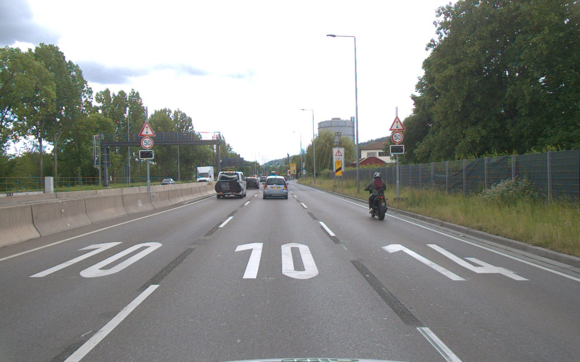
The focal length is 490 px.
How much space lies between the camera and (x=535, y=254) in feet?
31.9

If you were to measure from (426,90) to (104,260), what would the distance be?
113ft

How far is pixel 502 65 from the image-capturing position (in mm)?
30947

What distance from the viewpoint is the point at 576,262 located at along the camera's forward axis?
871 centimetres

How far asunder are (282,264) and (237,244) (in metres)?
2.68

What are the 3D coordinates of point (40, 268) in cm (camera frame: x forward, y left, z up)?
(798, 417, -142)

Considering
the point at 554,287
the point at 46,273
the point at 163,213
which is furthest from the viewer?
the point at 163,213

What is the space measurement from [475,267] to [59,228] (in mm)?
10656

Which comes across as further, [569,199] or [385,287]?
[569,199]

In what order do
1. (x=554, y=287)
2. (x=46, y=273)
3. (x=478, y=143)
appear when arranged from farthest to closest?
(x=478, y=143), (x=46, y=273), (x=554, y=287)

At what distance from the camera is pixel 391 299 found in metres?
6.17

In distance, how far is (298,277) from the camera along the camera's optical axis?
7506 millimetres

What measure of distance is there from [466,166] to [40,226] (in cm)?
1862

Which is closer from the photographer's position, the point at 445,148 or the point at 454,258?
the point at 454,258

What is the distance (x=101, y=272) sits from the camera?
7794 mm

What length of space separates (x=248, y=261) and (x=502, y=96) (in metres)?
27.3

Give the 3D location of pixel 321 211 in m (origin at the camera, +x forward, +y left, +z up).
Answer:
(21.43, -1.17, -1.42)

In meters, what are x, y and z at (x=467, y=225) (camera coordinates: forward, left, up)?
(14.30, -5.06, -1.32)

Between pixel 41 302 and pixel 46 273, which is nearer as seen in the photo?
pixel 41 302

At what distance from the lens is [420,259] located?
9122 mm

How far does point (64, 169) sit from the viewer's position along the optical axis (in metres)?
75.8

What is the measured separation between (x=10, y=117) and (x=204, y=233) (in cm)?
4884

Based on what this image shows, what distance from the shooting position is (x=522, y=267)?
27.5ft
